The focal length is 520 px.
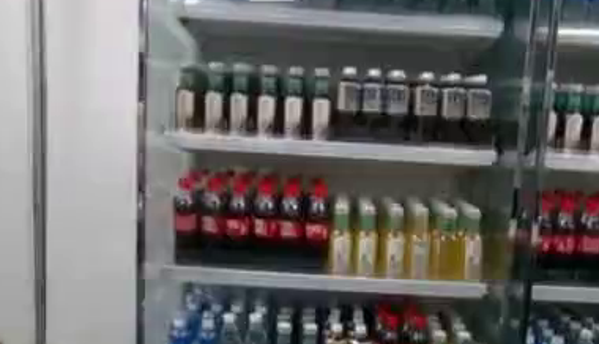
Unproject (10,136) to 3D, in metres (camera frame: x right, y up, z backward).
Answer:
(-1.097, 0.129, -2.058)

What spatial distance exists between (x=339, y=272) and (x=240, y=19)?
0.73 metres

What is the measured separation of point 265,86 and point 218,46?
38.4cm

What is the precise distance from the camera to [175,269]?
1.41m

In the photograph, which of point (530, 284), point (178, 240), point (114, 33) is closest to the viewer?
point (530, 284)

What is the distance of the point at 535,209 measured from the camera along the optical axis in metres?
1.27

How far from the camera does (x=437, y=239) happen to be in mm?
1405

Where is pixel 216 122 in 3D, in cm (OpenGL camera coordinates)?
(-22.2, 13.0, -144.6)

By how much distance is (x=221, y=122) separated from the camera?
1.45 meters

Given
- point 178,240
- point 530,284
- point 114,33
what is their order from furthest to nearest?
point 114,33 > point 178,240 > point 530,284

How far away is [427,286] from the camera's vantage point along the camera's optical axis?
1.36 m

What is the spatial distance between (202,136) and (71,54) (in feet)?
3.02

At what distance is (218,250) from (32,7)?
125.0 centimetres

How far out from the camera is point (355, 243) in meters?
1.41

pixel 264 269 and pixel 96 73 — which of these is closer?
pixel 264 269

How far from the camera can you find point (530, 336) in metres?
1.40

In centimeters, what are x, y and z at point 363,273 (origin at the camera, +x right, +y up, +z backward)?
(17.6, -28.0, -140.4)

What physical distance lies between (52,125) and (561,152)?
70.16 inches

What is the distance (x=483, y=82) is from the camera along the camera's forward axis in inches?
57.05

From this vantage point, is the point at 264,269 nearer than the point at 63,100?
Yes

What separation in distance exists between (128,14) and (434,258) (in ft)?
4.68

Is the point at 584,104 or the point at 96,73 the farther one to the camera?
the point at 96,73

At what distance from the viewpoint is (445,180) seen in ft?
5.59
